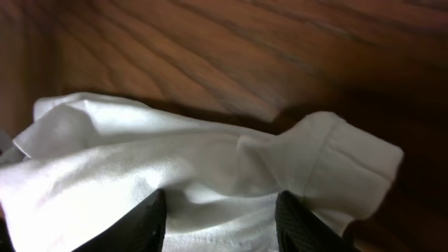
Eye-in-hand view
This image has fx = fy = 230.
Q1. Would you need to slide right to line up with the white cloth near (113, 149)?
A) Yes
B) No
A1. B

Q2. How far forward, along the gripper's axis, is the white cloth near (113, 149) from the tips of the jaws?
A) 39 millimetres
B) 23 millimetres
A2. A

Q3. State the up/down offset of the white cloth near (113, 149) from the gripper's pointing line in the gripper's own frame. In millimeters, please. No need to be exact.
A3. Up by 5 millimetres.

